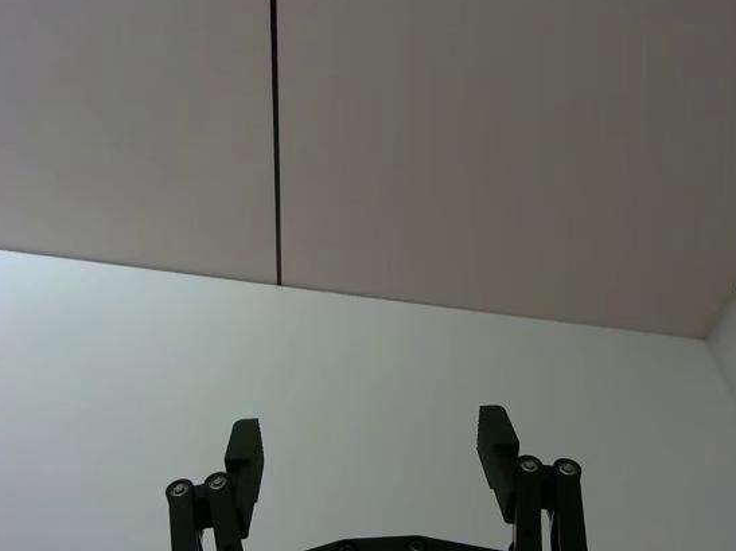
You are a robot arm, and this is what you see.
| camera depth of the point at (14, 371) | 41.5 cm. |
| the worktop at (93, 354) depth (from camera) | 43.5 cm. |
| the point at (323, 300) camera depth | 50.3 cm. |
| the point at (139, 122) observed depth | 41.3 cm. |
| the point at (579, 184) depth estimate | 40.9 cm. |
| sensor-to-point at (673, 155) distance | 38.5 cm. |
